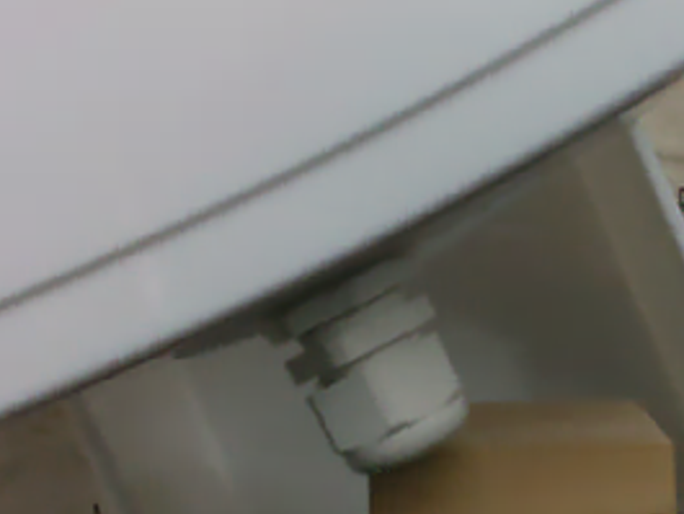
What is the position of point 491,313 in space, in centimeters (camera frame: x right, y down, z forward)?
(4.8, 1.8, 37.3)

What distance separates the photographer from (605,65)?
0.177 meters

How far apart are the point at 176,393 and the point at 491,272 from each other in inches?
4.09

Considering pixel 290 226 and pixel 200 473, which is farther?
pixel 200 473

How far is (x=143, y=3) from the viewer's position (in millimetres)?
183

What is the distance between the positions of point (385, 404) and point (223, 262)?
1.78 inches

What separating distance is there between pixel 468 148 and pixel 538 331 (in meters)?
0.201

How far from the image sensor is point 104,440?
0.977 feet

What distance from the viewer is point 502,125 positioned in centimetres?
17.9

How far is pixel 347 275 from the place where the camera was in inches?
8.18

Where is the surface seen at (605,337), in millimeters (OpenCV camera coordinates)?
(84, 26, 370)

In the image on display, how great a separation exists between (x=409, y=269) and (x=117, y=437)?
0.120 m

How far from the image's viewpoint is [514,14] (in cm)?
17.8

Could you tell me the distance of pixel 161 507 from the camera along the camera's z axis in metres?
0.314

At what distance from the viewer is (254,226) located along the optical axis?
18.3cm

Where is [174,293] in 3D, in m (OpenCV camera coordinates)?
(-0.025, 0.005, 0.184)

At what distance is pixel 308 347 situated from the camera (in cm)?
21.5

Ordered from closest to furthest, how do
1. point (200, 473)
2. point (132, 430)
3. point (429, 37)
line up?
point (429, 37) < point (132, 430) < point (200, 473)

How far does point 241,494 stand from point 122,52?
0.220 meters

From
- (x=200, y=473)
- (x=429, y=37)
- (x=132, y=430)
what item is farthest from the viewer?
(x=200, y=473)

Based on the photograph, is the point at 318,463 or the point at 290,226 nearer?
the point at 290,226

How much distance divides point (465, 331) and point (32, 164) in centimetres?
21.0

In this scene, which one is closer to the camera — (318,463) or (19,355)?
(19,355)
